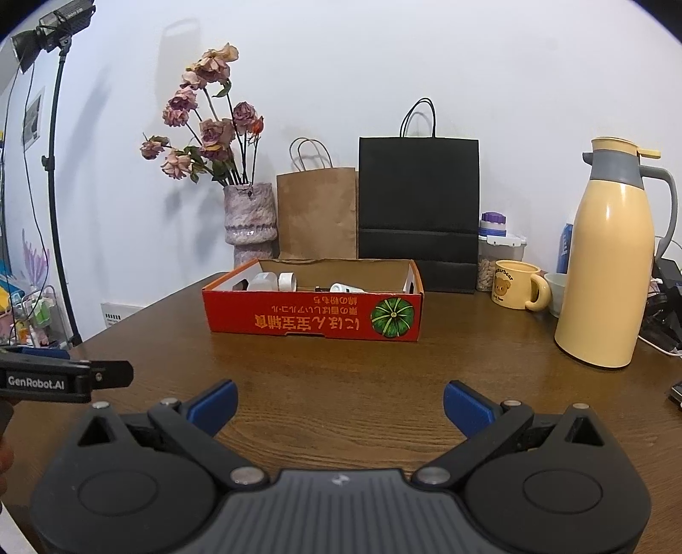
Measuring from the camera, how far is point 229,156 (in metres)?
0.625

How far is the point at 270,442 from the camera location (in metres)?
0.256

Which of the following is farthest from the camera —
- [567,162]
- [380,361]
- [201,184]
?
[201,184]

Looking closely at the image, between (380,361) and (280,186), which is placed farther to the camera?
(280,186)

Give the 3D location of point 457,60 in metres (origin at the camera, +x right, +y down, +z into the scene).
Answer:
(0.279, -0.599, 0.556)

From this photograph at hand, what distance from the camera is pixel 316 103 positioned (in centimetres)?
68.2

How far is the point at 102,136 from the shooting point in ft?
2.782

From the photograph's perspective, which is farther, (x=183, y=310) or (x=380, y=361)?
(x=183, y=310)

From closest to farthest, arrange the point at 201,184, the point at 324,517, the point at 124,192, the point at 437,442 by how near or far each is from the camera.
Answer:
the point at 324,517
the point at 437,442
the point at 201,184
the point at 124,192

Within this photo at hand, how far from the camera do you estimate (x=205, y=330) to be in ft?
1.610

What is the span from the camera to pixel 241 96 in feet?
2.330

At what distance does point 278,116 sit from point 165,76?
502 mm

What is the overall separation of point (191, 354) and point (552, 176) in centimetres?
84.5

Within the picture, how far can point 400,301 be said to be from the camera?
41.7 centimetres

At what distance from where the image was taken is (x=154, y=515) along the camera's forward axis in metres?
0.038

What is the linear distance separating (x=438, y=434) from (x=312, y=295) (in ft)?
0.815

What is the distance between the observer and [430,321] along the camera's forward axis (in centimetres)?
50.6

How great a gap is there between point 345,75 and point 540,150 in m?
0.514

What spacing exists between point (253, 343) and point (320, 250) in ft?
1.168

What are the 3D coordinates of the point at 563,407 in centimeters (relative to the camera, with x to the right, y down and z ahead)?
(24.0, 10.8, 27.1)

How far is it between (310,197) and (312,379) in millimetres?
497

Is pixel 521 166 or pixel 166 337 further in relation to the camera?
pixel 521 166

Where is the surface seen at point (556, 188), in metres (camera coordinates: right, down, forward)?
(0.527, -0.292, 0.609)
